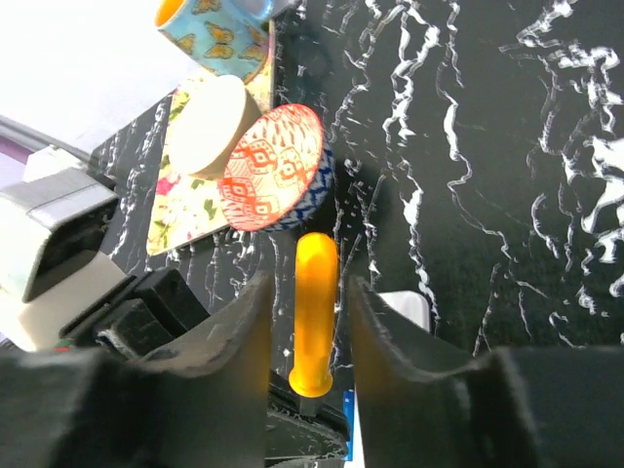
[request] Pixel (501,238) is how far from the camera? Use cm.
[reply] Roughly 24.0 cm from the viewpoint.
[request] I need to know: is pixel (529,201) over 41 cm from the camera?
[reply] No
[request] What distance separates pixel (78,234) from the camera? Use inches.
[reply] I'd estimate 5.9 in.
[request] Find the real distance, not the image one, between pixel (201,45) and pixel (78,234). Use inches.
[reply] About 14.2 in, straight-line.
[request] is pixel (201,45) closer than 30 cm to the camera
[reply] No
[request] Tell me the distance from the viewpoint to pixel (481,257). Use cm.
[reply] Estimated at 24.4 cm.
